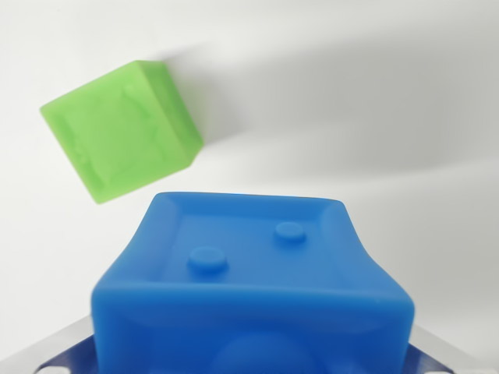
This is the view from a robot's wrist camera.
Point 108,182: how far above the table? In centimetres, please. Around 5.0 cm
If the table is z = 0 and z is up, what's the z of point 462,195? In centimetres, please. Around 0.0 cm
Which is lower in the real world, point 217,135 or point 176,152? Point 217,135
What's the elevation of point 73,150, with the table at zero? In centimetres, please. Around 5.1 cm
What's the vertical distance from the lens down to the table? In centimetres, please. Around 24.6 cm
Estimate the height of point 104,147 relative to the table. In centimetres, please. Around 5.1 cm
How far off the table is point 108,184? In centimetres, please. Around 5.0 cm
